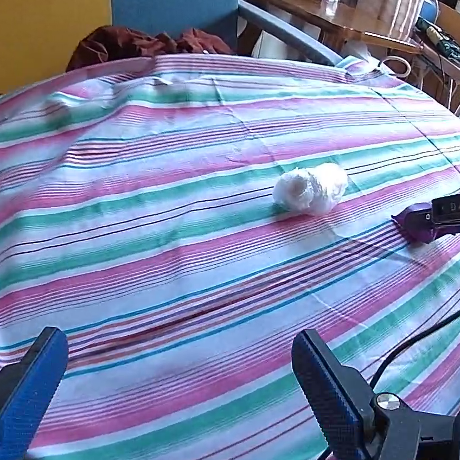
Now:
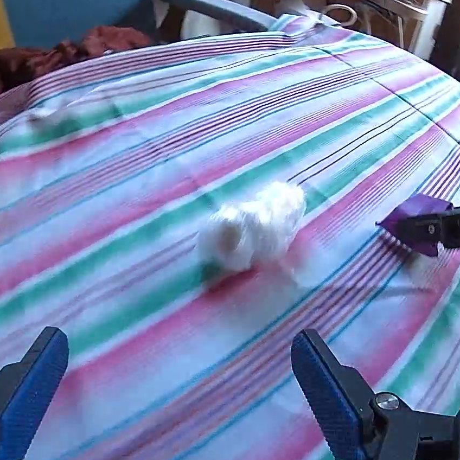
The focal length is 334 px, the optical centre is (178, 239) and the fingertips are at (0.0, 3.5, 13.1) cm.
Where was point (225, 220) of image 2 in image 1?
[297, 175]
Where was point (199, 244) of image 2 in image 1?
[274, 191]
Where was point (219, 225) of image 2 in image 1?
[292, 178]
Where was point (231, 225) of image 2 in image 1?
[301, 179]
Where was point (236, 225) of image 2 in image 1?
[304, 180]
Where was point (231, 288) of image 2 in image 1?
[292, 224]
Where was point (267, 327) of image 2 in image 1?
[313, 252]
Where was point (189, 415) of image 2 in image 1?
[257, 292]
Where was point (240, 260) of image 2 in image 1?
[303, 201]
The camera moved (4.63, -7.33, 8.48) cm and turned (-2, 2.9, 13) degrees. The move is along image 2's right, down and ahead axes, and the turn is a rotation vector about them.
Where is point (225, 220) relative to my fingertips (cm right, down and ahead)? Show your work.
Match in image 1: (297, 175)
Lens distortion: too large to triangulate
Depth ≈ 18.7 cm
Right of the camera = (x − centre x) × depth ÷ focal length = (225 − 178) × 18.7 ÷ 334 = 2.6 cm
Down from the camera = (y − centre y) × depth ÷ focal length = (220 − 239) × 18.7 ÷ 334 = -1.1 cm
From the fingertips = (right, down, depth) − fingertips = (2.6, -1.1, 18.7) − (0.0, 3.5, 13.1) = (2.6, -4.6, 5.6) cm
If I closed now, would that point be between the fingertips? no
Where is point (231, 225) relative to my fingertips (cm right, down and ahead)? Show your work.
Match in image 1: (301, 179)
Lens distortion: too large to triangulate
Depth ≈ 18.5 cm
Right of the camera = (x − centre x) × depth ÷ focal length = (231 − 178) × 18.5 ÷ 334 = 2.9 cm
Down from the camera = (y − centre y) × depth ÷ focal length = (225 − 239) × 18.5 ÷ 334 = -0.8 cm
From the fingertips = (right, down, depth) − fingertips = (2.9, -0.8, 18.5) − (0.0, 3.5, 13.1) = (2.9, -4.3, 5.4) cm
If I closed now, would that point be between the fingertips? no
